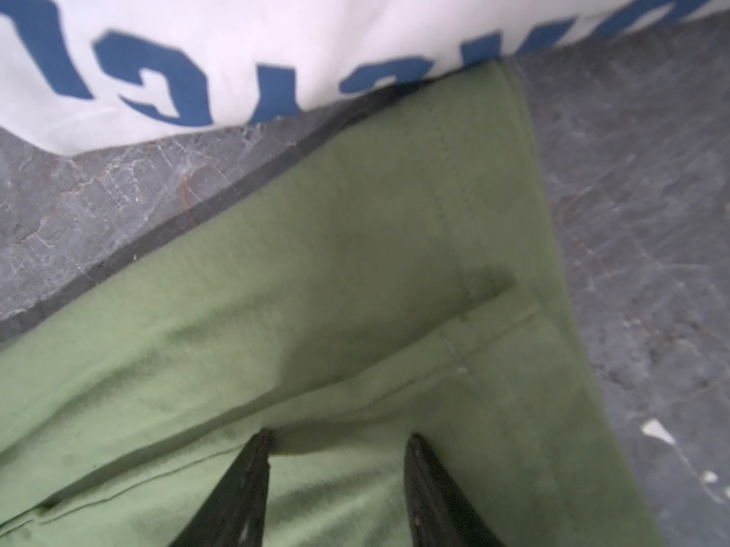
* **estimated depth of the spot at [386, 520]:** 9.5 cm
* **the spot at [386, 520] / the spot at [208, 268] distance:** 9.1 cm
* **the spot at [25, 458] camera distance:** 10.7 cm
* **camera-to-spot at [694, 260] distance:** 8.4 cm
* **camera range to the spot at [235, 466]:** 7.5 cm
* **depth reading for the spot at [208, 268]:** 9.1 cm
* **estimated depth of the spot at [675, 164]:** 8.2 cm
